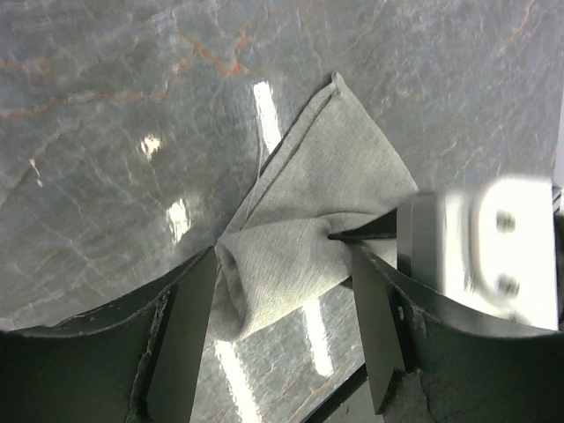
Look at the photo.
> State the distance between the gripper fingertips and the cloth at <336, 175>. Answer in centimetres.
Around 14.2 centimetres
